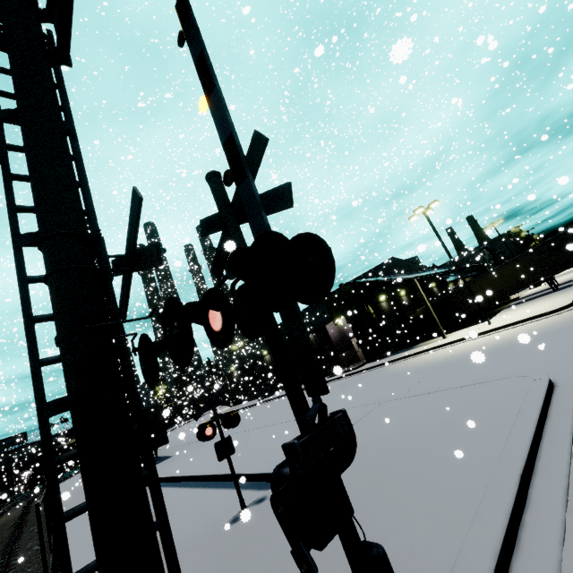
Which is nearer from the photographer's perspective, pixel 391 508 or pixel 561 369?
pixel 391 508

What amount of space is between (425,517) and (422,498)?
46 centimetres

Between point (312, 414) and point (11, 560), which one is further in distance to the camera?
point (11, 560)

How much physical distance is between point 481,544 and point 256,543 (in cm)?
362

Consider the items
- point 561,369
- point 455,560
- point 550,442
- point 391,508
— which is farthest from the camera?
point 561,369

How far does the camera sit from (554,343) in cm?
1058

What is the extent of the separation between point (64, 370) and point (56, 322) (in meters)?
0.46

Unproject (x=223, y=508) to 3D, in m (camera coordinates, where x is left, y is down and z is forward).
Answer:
(1.82, 6.40, 8.27)

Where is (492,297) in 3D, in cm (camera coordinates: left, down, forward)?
(-1939, 105, 2692)

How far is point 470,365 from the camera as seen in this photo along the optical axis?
40.5ft

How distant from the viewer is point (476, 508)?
12.1 feet

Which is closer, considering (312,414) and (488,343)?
(312,414)

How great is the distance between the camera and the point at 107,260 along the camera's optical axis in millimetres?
3242

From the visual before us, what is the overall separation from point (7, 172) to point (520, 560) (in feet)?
23.7

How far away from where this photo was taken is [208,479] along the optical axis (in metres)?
10.9

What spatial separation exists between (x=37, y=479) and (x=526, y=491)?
199 ft

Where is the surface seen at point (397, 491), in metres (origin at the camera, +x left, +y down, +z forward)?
(-1.87, 3.45, 4.84)

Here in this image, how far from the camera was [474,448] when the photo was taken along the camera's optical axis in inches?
202

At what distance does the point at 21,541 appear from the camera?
1244 centimetres

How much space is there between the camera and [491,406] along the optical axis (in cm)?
663

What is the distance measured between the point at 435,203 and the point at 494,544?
22965 millimetres

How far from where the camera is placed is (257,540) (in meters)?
5.07

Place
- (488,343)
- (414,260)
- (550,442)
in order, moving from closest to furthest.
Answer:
1. (550,442)
2. (488,343)
3. (414,260)
